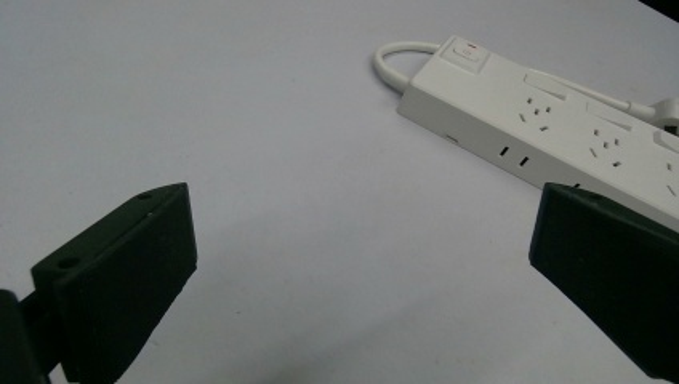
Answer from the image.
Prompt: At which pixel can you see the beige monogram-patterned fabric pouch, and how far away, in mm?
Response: I don't see any beige monogram-patterned fabric pouch in this image.

Prompt: Find a power strip. Give the pixel, then the depth in mm.
Response: (559, 127), 213 millimetres

